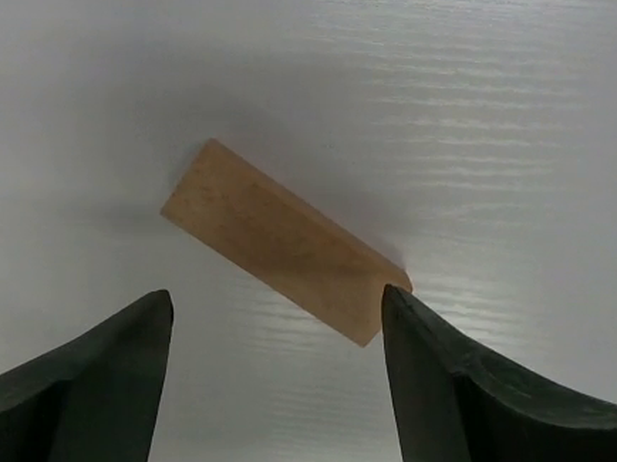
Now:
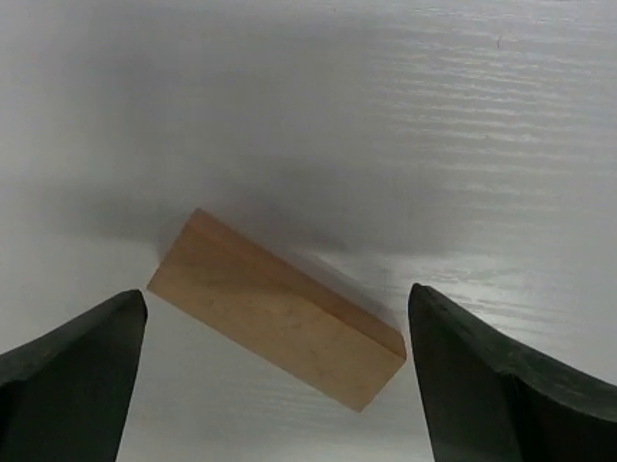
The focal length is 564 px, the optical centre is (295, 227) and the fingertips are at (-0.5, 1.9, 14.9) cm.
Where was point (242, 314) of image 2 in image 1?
[253, 241]
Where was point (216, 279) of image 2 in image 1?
[230, 204]
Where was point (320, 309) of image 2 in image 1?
[330, 239]
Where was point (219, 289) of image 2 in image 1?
[232, 214]
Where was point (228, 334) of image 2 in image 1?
[235, 266]
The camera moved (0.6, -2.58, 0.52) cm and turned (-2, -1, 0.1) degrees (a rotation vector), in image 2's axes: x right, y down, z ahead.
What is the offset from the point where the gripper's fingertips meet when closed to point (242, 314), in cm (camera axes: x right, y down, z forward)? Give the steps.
Same point in image 1: (253, 241)
Lens distortion: small
Without the rotation = (253, 241) rotated by (2, 1, -0.1) degrees = (263, 221)
Shift in y = 221 − 314 = -93 px
Pixels from centre = 221 − 227 = -6 px
Depth = (focal length × move down − pixels from centre × move ahead) / shift = (564 × (-2.58) − (-6) × 0.52) / (-93) = (-1455.12 − (-3.12)) / (-93) = -1452 / (-93) = 15.6 cm
Right of the camera = (x − centre x) × depth / focal length = (242 − 295) × 15.6 / 564 = -1.5 cm
Down from the camera = (y − centre y) × depth / focal length = (314 − 227) × 15.6 / 564 = 2.4 cm
From the fingertips = (right, down, depth) − fingertips = (-1.5, 2.4, 15.6) − (-0.5, 1.9, 14.9) = (-1.0, 0.5, 0.7) cm
Between the fingers? yes
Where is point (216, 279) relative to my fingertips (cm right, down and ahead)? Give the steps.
Same point in image 1: (230, 204)
Lens distortion: small
Without the rotation = (230, 204) rotated by (2, 1, -0.1) degrees = (240, 184)
Shift in y = 184 − 279 = -95 px
Pixels from centre = 184 − 227 = -43 px
Depth = (focal length × move down − pixels from centre × move ahead) / shift = (564 × (-2.58) − (-43) × 0.52) / (-95) = (-1455.12 − (-22.36)) / (-95) = -1432.76 / (-95) = 15.1 cm
Right of the camera = (x − centre x) × depth / focal length = (216 − 295) × 15.1 / 564 = -2.1 cm
Down from the camera = (y − centre y) × depth / focal length = (279 − 227) × 15.1 / 564 = 1.4 cm
From the fingertips = (right, down, depth) − fingertips = (-2.1, 1.4, 15.1) − (-0.5, 1.9, 14.9) = (-1.6, -0.5, 0.2) cm
Between the fingers? maybe
